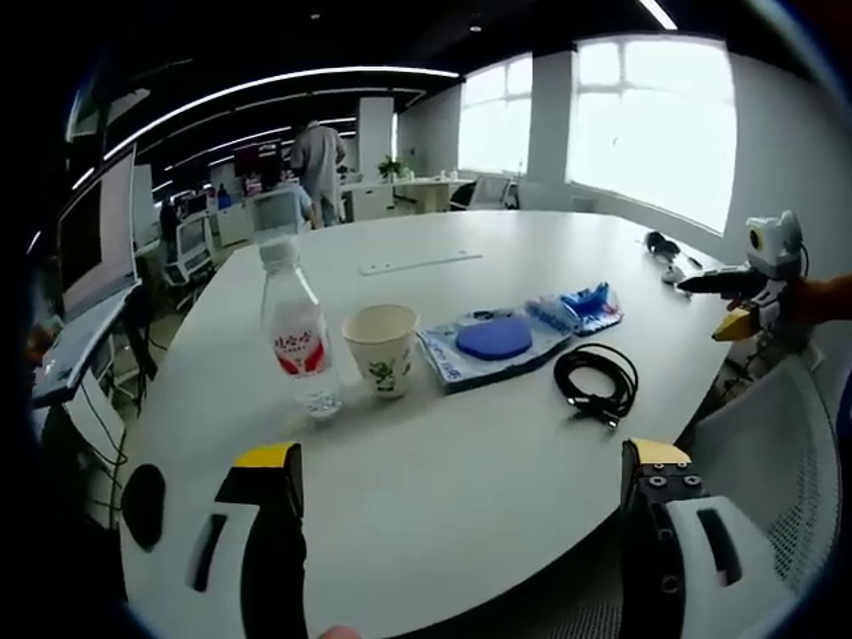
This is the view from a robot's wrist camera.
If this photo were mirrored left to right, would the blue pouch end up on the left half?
Yes
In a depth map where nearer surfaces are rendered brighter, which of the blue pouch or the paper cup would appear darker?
The blue pouch
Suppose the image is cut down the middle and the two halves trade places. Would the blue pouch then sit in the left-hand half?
Yes
